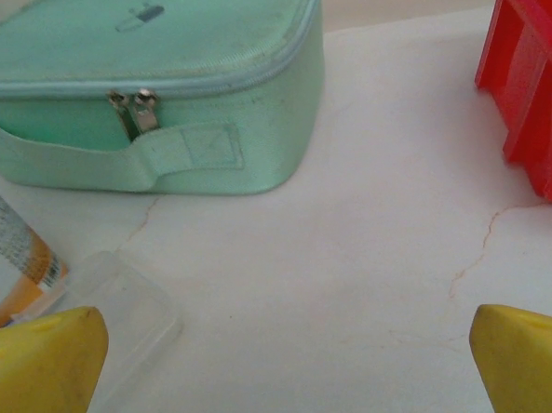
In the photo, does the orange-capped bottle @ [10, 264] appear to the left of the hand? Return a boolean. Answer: True
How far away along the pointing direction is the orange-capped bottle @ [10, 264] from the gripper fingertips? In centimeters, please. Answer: 6.8
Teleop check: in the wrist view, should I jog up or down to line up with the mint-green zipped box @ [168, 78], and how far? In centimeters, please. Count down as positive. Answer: -4.2
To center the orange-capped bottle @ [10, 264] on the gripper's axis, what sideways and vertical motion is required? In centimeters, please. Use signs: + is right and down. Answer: -12.9, 3.4
